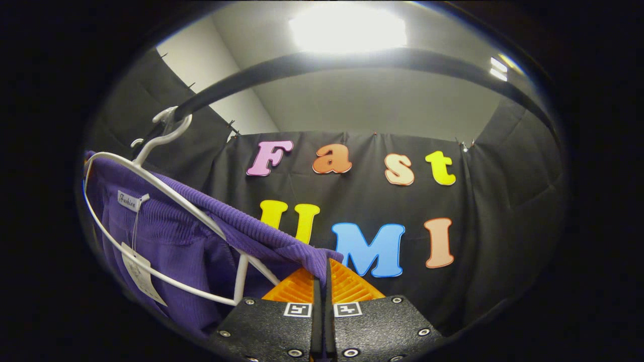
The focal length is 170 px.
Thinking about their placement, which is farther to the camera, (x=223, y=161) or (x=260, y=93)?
(x=260, y=93)

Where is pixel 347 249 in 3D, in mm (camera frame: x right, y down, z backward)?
(109, 322, -651)

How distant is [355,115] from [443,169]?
180.9 centimetres

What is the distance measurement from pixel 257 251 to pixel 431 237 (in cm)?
75.2

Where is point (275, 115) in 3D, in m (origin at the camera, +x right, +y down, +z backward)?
(-0.776, -1.277, -2.349)

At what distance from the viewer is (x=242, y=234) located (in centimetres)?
11.7

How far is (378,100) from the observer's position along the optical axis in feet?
5.993

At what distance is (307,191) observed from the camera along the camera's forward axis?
2.787ft

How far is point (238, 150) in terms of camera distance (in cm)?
105.4

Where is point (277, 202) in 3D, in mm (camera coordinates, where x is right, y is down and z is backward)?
(-239, 110, -834)

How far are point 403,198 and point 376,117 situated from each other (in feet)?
6.299

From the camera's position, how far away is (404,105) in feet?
5.855

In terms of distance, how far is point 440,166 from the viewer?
76.4 centimetres

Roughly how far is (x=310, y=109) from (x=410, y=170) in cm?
193.8

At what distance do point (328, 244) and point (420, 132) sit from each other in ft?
8.385

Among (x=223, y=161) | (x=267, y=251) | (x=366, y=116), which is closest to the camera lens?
(x=267, y=251)

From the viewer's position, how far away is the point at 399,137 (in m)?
0.956

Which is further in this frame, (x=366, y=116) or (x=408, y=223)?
(x=366, y=116)

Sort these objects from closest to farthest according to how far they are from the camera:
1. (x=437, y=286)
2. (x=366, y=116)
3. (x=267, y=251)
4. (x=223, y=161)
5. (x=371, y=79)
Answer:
(x=267, y=251) < (x=437, y=286) < (x=223, y=161) < (x=371, y=79) < (x=366, y=116)

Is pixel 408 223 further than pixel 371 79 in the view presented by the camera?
No

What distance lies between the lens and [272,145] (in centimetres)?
102.5

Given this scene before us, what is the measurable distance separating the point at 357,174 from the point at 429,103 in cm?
188.5

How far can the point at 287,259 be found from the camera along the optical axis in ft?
0.395
